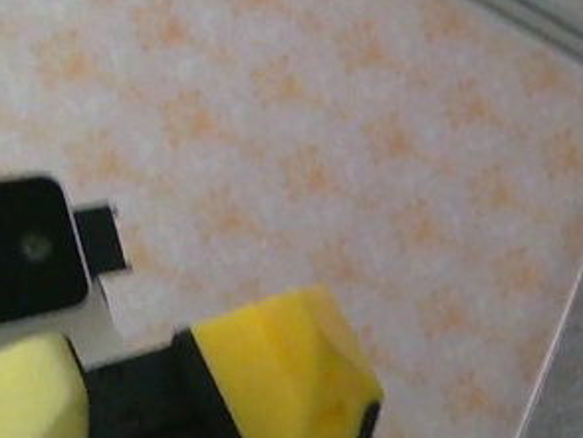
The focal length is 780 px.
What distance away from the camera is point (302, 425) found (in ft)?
0.569

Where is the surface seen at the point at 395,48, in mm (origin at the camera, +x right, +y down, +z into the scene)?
(108, -175, 804)

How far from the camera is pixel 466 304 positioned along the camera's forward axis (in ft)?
2.622

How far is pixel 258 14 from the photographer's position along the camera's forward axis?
0.788 m

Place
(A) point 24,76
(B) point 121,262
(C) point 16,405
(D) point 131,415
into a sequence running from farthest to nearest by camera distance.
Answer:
(A) point 24,76 → (B) point 121,262 → (D) point 131,415 → (C) point 16,405

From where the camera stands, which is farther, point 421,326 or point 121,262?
point 421,326

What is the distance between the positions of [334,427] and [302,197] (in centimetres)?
60.9

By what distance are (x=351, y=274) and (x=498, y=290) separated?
161 mm

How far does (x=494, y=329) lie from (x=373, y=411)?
65.1 centimetres

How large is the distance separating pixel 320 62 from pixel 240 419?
63.2 cm

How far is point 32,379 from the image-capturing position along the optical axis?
139mm

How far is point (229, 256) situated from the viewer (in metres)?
0.771

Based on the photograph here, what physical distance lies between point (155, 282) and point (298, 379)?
60.4 centimetres

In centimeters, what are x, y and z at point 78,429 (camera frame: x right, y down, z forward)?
(-3.6, 3.6, 13.7)

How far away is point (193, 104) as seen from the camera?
2.544ft

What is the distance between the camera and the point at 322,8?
797 mm

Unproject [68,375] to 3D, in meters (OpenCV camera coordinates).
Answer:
(-0.037, 0.027, 0.137)

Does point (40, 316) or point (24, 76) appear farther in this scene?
point (24, 76)

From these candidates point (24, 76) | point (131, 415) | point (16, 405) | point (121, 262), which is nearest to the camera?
point (16, 405)

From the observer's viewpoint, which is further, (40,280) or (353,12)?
(353,12)

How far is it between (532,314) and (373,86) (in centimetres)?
29.5

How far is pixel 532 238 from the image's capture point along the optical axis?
81.3 cm

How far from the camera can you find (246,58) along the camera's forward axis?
2.574 ft
